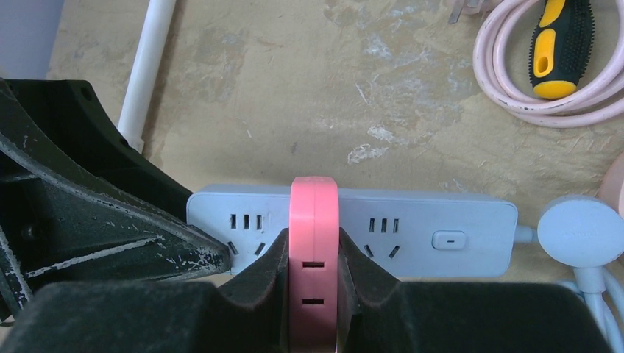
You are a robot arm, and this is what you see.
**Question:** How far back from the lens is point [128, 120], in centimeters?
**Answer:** Point [128, 120] is at a depth of 35.0cm.

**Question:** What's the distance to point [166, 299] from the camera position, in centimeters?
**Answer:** The estimated depth of point [166, 299] from the camera is 3.3cm.

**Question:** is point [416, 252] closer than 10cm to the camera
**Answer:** no

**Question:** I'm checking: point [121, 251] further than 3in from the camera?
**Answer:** yes

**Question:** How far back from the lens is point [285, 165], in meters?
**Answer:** Point [285, 165] appears at a camera distance of 0.285m.

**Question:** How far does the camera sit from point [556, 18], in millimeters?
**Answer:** Measured from the camera, point [556, 18] is 185mm away.

